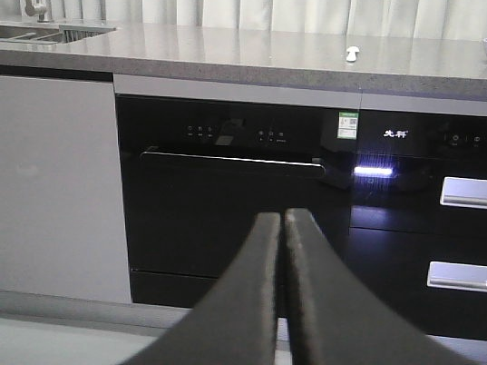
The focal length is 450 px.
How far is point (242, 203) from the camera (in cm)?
114.4
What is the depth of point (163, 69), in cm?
104.9
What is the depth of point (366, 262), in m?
1.172
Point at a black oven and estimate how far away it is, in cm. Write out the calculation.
Location: (206, 164)
Edges: (124, 198), (349, 213)
Span in the image = √((349 - 124)² + (213 - 198)²) = 225 px
True span ≈ 57.4 cm
Depth = focal length · true span / span in the image = 450 · 57.4 / 225 = 114.8 cm
